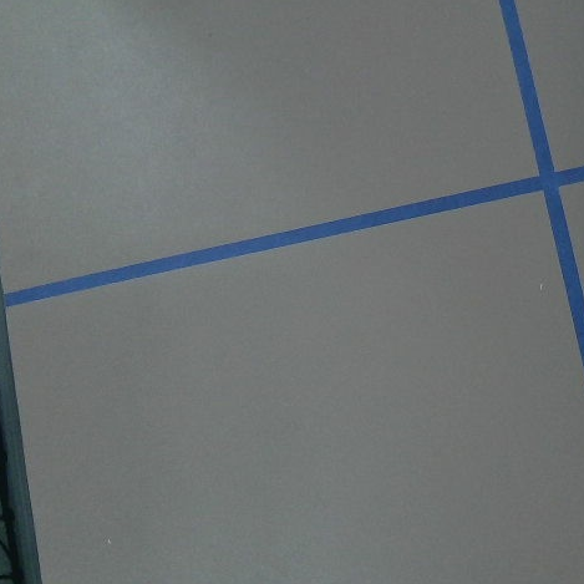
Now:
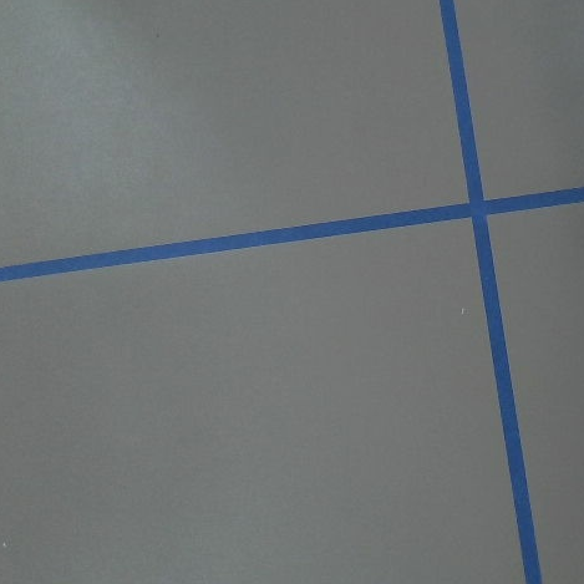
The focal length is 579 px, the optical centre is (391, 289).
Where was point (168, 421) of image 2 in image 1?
[255, 415]
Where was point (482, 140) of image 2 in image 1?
[548, 109]
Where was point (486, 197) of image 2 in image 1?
[556, 168]
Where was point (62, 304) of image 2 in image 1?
[143, 308]
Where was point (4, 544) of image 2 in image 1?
[108, 543]
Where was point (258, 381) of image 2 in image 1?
[339, 371]
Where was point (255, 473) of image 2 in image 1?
[345, 461]
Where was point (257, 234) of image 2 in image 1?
[326, 225]
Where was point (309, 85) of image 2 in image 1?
[366, 69]
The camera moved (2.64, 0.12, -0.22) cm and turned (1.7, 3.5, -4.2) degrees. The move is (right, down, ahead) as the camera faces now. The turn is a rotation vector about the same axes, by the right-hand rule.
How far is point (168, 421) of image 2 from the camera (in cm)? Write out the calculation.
Same point in image 1: (255, 415)
Lens distortion: small
With the camera's turn undone = (255, 415) rotated by (-1.7, -3.5, 4.2) degrees = (206, 424)
Disparity in x = 206 − 168 = 38 px
Pixels from centre = 206 − 391 = -185 px
Depth = (focal length × move right − pixels from centre × move ahead) ÷ disparity = (579 × 2.64 − (-185) × (-0.22)) ÷ 38 = (1528.56 − 40.7) ÷ 38 = 1487.86 ÷ 38 = 39.2 cm
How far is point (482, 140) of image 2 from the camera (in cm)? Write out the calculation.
Same point in image 1: (548, 109)
Lens distortion: small
With the camera's turn undone = (548, 109) rotated by (-1.7, -3.5, 4.2) degrees = (521, 141)
Disparity in x = 521 − 482 = 39 px
Pixels from centre = 521 − 391 = 130 px
Depth = (focal length × move right − pixels from centre × move ahead) ÷ disparity = (579 × 2.64 − 130 × (-0.22)) ÷ 39 = (1528.56 − (-28.6)) ÷ 39 = 1557.16 ÷ 39 = 39.9 cm
